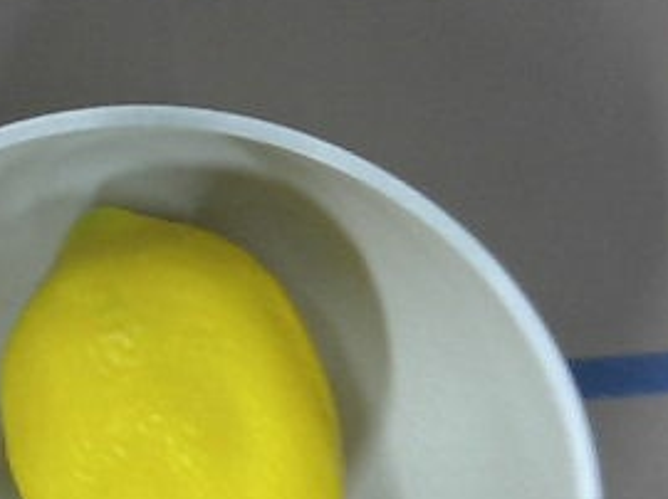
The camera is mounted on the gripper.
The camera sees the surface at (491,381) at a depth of 21.2 cm.
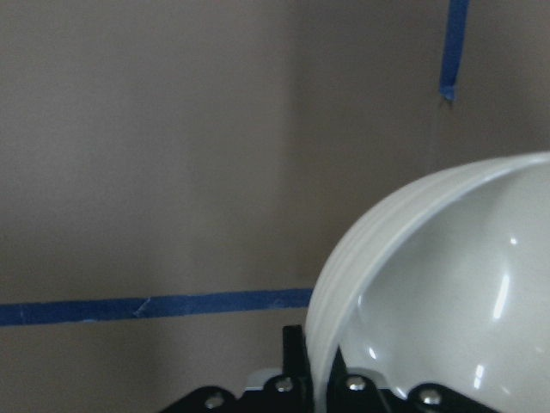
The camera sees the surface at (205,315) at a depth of 18.6 cm.
